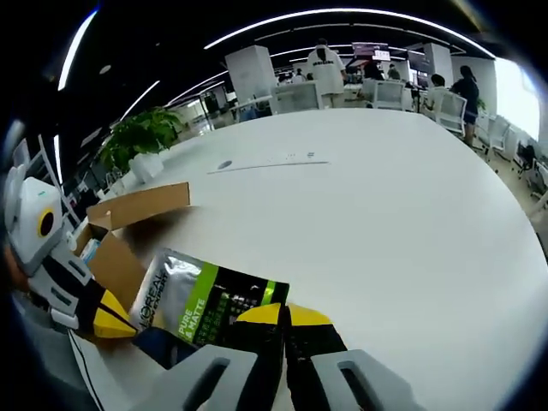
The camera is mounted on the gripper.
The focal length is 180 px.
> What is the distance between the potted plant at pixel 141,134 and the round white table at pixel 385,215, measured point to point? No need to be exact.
about 767 mm
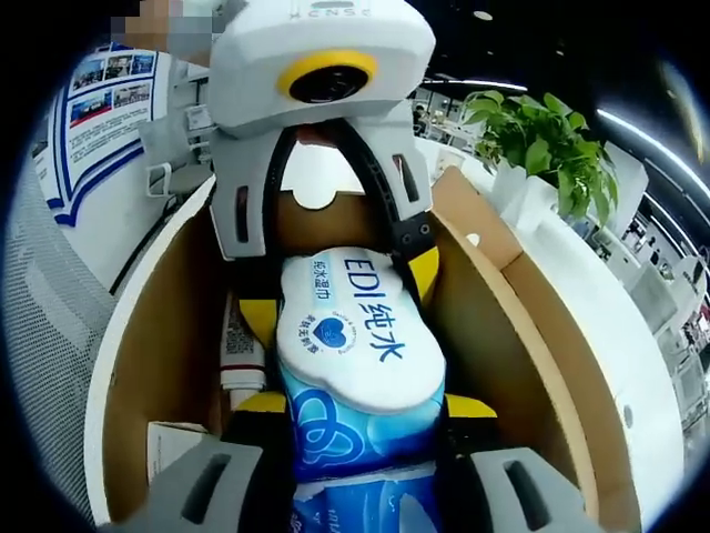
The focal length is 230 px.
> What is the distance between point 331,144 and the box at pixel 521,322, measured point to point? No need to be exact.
about 129 mm
